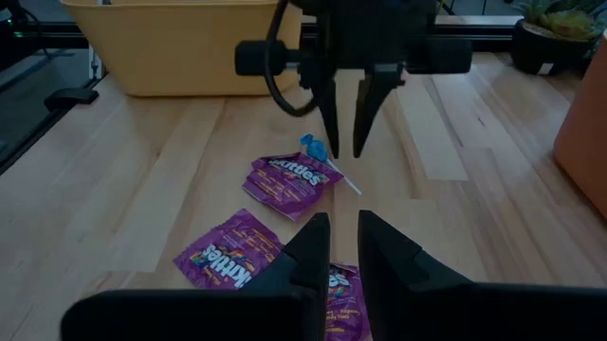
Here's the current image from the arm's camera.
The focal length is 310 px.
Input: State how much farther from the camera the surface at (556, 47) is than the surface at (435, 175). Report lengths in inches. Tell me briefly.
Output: About 4.3 inches further away.
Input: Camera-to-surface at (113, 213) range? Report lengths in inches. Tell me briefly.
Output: Close to 10.6 inches.
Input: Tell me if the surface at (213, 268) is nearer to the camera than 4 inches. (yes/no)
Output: no
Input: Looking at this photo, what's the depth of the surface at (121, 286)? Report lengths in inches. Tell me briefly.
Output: Somewhere near 8.7 inches.
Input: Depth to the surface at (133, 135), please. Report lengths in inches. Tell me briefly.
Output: Its depth is about 13.8 inches.
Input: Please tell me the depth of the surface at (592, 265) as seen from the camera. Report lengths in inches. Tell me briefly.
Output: Approximately 9.1 inches.
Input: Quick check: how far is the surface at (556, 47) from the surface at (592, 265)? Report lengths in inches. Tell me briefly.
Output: Approximately 12.7 inches.
